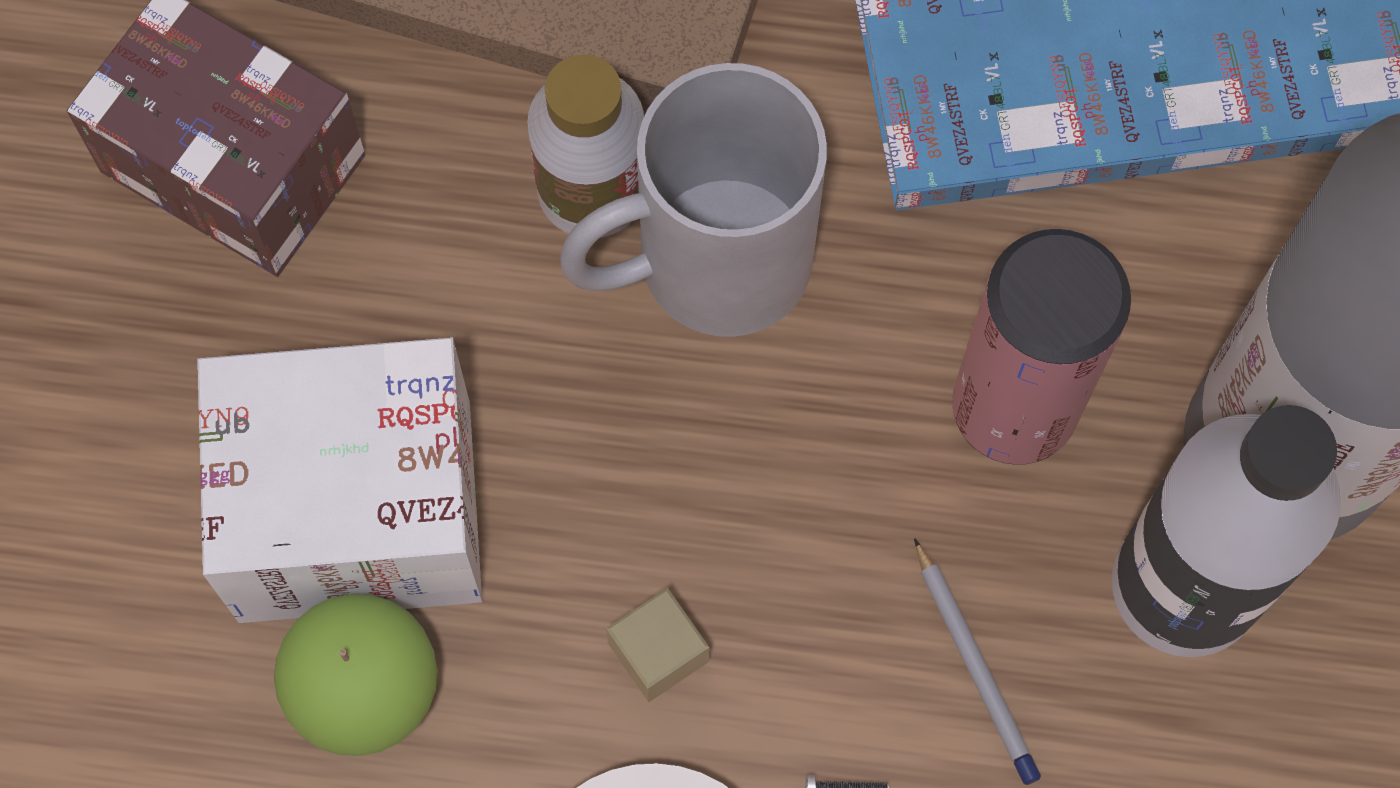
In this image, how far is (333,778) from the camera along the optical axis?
0.979 meters

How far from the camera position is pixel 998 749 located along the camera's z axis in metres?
0.984

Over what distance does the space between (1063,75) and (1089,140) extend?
0.032 m

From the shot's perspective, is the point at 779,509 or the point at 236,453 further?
the point at 779,509

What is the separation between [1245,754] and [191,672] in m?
0.424

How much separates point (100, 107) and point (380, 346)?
0.163 m

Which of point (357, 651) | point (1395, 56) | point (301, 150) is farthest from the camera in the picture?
point (1395, 56)

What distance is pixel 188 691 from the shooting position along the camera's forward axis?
99.0cm

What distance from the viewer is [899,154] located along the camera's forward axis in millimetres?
1046

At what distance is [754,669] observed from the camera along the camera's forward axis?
0.994m

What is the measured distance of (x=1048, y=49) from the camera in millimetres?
1062

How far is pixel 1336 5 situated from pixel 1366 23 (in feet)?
0.049

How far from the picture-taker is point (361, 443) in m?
0.940

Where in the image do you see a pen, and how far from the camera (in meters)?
[977,668], 0.986 meters

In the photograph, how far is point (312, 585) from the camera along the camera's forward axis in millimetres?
952

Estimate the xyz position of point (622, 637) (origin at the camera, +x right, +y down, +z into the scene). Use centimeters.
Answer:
(-3.0, 9.6, 96.8)

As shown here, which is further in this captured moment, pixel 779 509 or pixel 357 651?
pixel 779 509

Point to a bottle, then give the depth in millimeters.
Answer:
(584, 140), 978 millimeters

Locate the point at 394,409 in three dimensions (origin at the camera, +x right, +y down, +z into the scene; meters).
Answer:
(-0.117, 0.006, 0.944)
